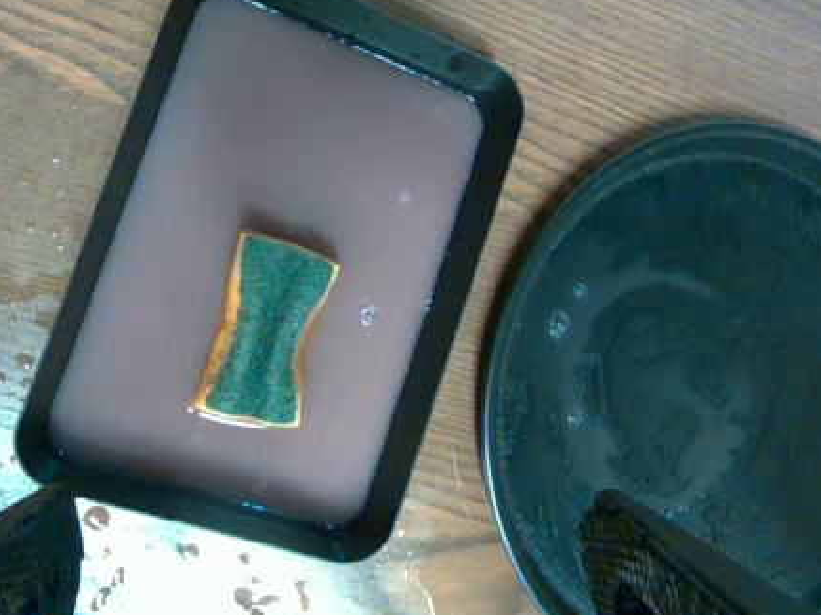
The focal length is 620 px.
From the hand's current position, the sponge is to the left.
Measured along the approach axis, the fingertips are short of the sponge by 219 millimeters.
